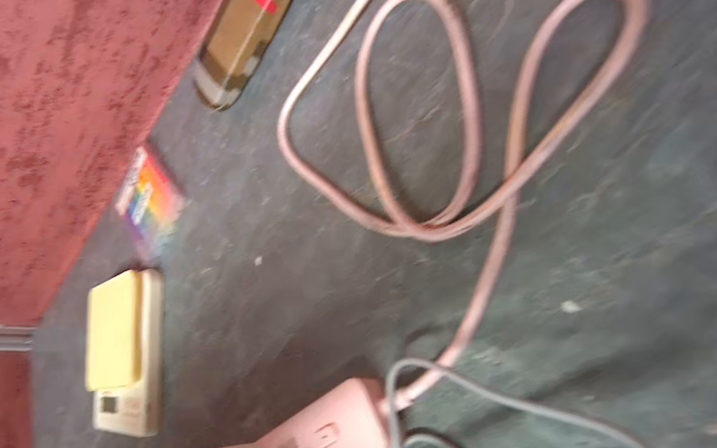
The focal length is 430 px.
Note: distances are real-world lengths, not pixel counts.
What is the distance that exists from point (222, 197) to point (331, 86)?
15.0 centimetres

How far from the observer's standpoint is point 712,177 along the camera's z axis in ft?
0.734

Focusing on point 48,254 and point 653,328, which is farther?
point 48,254

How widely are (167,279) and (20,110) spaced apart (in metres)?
0.275

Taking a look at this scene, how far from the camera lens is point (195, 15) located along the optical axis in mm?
508

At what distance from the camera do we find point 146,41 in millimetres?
497

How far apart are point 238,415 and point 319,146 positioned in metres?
0.226

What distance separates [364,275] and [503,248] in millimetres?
90

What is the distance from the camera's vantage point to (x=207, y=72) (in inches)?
16.48

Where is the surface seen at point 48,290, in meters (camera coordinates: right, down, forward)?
(-0.603, 0.116, 0.723)

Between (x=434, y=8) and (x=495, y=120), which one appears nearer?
(x=495, y=120)

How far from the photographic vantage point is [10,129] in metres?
0.478

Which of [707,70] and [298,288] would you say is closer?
[707,70]

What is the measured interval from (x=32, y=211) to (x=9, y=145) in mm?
129

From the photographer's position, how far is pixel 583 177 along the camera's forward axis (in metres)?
0.250

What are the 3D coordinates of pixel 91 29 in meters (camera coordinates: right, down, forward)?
(-0.301, -0.207, 0.454)

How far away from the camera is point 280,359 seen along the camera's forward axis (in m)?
0.338

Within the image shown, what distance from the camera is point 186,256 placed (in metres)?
0.447

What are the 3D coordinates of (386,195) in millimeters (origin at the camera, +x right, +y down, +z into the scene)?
(14, -16, 294)

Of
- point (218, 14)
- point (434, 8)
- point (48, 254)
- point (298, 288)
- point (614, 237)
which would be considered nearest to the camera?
point (614, 237)

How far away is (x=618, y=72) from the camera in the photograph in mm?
234

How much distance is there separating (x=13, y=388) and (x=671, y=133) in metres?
1.002

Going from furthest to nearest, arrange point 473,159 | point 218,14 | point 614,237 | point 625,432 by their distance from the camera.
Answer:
point 218,14, point 473,159, point 614,237, point 625,432
